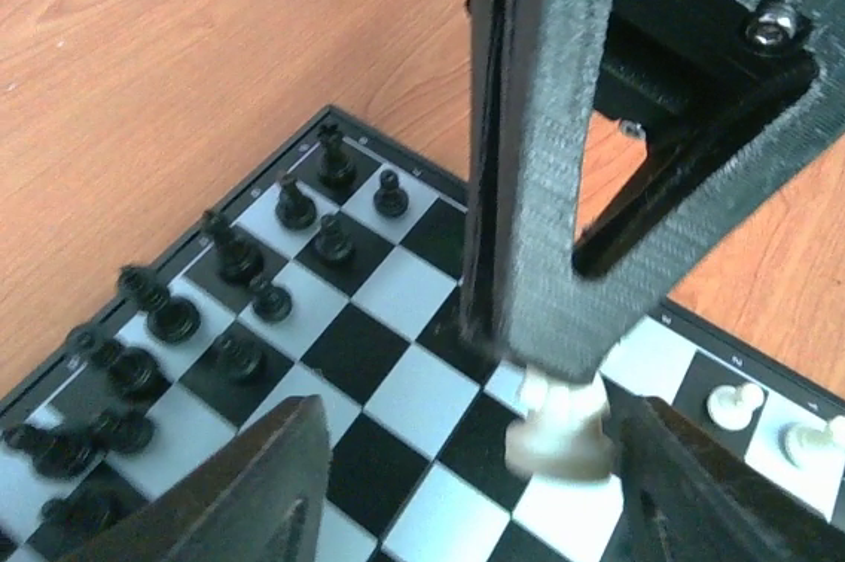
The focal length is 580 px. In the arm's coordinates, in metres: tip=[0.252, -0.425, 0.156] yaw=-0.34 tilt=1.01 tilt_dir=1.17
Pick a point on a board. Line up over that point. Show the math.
Board: at (424, 503)
Where the gripper would land: (441, 518)
Error right in the image: about -0.006 m
Error up in the image: about 0.005 m
Image right, in the arm's axes = (cos(yaw), sin(yaw)) = (cos(-0.34), sin(-0.34)) = (0.943, -0.333)
Image up, in the arm's axes = (-sin(yaw), cos(yaw)) = (0.333, 0.943)
Move = error right * image right + error up * image up = -0.006 * (0.943, -0.333) + 0.005 * (0.333, 0.943) = (-0.004, 0.007) m
Goal = tip + move = (0.252, -0.425) + (-0.004, 0.007) = (0.248, -0.418) m
Distance to move = sqrt((-0.004)^2 + 0.007^2) = 0.008 m
Already lined up (within 0.02 m)? 0.008 < 0.02, so yes
